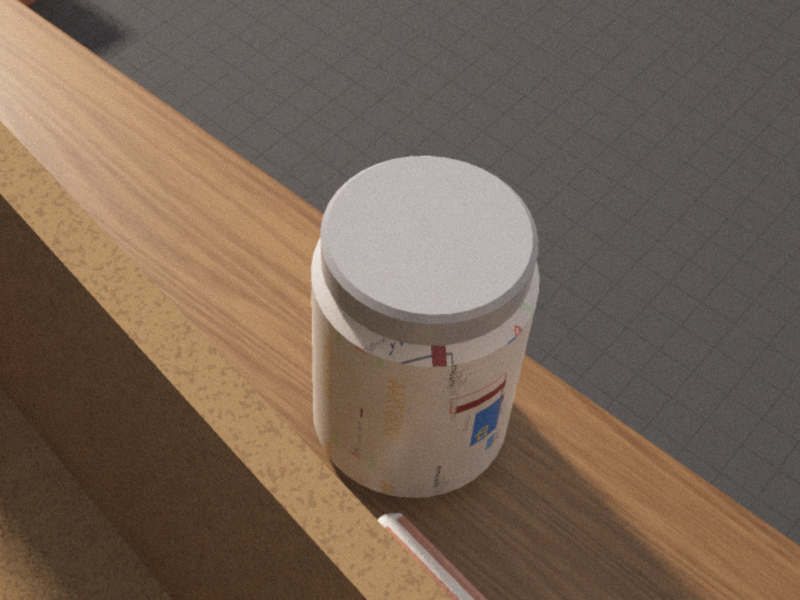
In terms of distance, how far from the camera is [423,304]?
13.90 inches

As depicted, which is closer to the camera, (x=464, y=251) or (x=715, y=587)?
(x=464, y=251)

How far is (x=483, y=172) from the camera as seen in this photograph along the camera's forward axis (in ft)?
1.266

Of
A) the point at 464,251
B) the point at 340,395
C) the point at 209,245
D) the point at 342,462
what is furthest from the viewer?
the point at 209,245

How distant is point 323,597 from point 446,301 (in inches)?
4.68

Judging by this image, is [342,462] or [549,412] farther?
[549,412]

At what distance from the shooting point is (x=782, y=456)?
120.7 centimetres

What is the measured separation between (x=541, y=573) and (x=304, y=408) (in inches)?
4.23

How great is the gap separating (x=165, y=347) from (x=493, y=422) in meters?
0.169

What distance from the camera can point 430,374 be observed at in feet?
1.206

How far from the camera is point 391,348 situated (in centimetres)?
36.4

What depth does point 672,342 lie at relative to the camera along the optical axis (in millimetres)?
1284

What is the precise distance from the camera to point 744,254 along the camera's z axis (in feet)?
4.471

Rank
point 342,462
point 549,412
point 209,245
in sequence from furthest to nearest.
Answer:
point 209,245 > point 549,412 > point 342,462

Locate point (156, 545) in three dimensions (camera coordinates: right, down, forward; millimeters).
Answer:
(-76, 76, 377)

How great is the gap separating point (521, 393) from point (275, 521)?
0.224 meters

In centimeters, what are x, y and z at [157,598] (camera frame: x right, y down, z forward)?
(-8.1, 10.0, 40.7)

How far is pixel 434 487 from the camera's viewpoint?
1.400ft

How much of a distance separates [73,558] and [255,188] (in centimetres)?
18.2

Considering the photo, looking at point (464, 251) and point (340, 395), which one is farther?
point (340, 395)

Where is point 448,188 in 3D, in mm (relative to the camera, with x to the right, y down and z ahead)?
(15, -35, 381)

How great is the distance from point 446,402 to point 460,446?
0.032 m

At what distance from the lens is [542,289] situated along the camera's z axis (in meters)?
1.318
